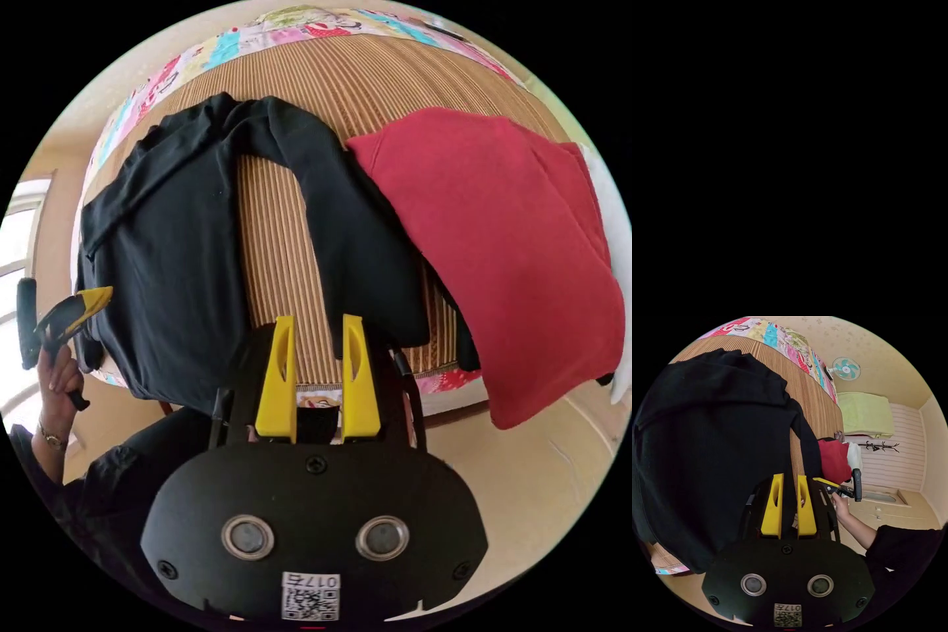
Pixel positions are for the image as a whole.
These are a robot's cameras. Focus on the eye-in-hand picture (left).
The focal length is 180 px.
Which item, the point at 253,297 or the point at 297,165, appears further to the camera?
the point at 253,297

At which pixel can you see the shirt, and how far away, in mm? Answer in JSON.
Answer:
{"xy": [171, 263], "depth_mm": 234}

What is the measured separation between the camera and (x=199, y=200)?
0.686 ft

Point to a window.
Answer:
[9, 263]

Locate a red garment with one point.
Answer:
(494, 251)

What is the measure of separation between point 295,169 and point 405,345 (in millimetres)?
250

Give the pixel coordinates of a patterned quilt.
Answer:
[217, 50]

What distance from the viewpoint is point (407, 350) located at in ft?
0.723

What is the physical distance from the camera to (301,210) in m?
0.210

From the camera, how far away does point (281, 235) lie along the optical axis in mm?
220

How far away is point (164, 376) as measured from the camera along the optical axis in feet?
0.933

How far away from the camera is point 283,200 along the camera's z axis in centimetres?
21.0

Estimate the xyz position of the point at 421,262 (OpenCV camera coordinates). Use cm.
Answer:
(13.1, -7.4, 19.8)

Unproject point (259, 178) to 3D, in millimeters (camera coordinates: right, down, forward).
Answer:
(-80, -203, 207)

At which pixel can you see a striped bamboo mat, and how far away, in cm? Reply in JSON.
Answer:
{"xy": [276, 263], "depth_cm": 22.9}

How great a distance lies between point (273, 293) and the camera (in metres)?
0.237

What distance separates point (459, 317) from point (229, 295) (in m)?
0.313

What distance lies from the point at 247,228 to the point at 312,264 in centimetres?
10.6

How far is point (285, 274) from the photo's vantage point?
231 millimetres

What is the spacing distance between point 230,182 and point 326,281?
0.202 m
